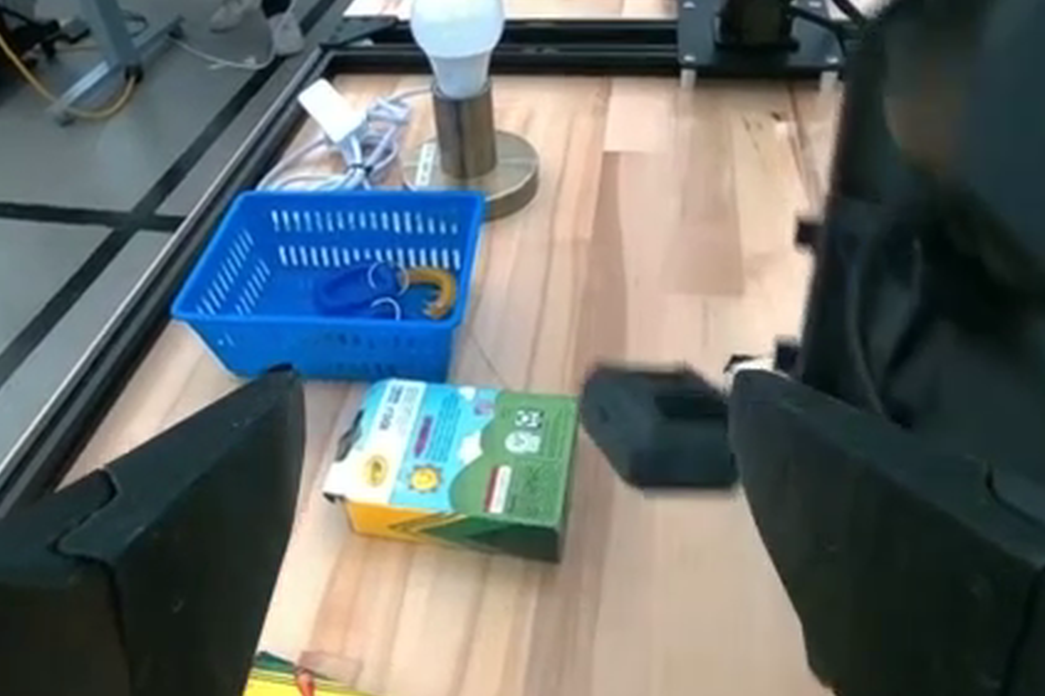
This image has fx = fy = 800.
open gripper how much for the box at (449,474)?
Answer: approx. 74 millimeters
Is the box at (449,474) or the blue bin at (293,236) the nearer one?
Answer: the box
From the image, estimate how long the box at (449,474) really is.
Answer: approx. 106 millimeters
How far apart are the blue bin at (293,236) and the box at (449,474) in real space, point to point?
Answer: approx. 209 millimeters
